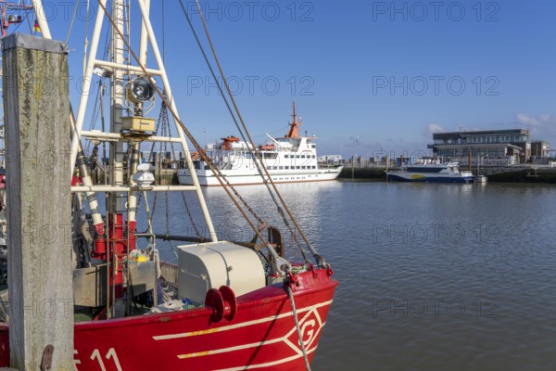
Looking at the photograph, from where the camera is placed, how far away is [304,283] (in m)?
7.41

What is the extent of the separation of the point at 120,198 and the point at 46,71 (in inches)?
168

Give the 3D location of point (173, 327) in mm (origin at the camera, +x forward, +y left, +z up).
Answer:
(6758, 1534, -2094)

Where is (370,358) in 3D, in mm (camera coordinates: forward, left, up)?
(10312, -2071, -3882)

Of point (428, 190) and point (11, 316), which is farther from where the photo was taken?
point (428, 190)

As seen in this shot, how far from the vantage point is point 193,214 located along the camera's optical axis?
37750 mm

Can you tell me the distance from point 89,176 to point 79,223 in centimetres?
127

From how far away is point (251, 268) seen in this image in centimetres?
787

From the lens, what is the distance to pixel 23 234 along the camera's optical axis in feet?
16.9

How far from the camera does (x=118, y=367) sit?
273 inches

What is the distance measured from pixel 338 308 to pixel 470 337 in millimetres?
3635

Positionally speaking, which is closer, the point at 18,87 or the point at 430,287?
the point at 18,87

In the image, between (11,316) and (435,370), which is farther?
(435,370)

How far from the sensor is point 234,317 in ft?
22.5

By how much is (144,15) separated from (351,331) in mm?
8810

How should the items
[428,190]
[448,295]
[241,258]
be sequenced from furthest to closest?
[428,190] > [448,295] > [241,258]

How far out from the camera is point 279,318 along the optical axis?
7246 millimetres

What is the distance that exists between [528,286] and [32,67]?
15.9 meters

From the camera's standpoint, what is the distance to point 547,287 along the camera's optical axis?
15117 mm

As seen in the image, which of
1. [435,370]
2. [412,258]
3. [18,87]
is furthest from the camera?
[412,258]

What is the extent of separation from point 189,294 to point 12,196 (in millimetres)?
3588

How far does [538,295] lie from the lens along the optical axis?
47.2 ft

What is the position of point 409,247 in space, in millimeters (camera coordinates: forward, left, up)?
(21953, -6269, -2946)
